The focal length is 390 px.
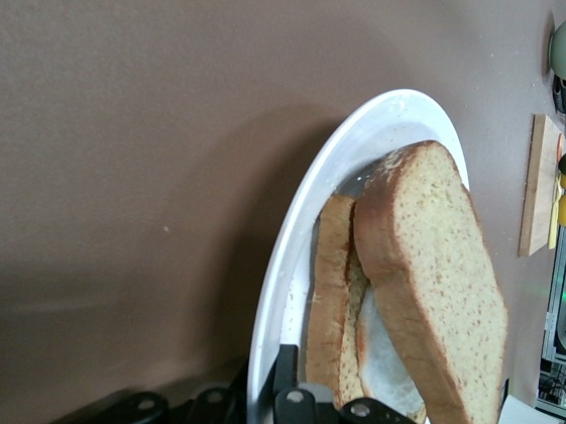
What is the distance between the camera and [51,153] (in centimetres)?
10.2

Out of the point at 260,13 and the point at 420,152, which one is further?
the point at 420,152

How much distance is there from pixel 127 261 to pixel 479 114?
0.378 m

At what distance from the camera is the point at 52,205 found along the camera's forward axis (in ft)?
0.338

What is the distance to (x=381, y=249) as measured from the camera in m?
0.151

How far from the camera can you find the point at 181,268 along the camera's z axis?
0.442ft

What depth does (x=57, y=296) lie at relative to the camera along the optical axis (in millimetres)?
105

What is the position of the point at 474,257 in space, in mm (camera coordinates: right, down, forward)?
(103, 25, 205)

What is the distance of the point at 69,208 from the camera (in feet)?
0.348

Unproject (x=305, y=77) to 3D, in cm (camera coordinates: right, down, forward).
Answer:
(1.0, -6.0, 17.6)

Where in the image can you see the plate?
[303,225]

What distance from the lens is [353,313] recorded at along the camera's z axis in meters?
0.175

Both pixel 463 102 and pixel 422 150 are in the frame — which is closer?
pixel 422 150

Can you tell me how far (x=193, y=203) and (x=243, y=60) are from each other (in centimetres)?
5.7

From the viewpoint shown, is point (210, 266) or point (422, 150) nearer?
point (210, 266)

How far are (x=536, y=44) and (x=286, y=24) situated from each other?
0.595 meters

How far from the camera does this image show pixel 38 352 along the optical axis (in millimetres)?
103

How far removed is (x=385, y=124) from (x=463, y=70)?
215 millimetres
